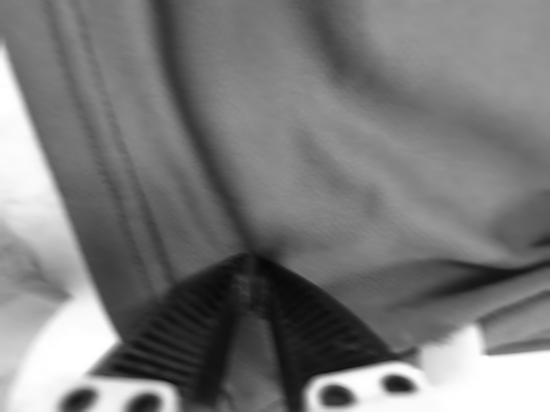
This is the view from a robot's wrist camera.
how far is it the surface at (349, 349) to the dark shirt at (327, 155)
56 mm
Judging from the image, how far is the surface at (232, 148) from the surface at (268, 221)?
26 mm
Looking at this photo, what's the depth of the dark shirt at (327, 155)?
116 mm
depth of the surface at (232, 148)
113 mm
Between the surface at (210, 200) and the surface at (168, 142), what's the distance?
22 mm
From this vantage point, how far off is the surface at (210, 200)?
125 mm
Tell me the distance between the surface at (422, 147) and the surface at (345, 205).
29 mm
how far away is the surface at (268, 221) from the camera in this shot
123 mm
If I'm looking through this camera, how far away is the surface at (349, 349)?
83 mm
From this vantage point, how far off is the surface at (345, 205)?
122 mm
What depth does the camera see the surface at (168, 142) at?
118 mm
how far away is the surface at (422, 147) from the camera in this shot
118 mm
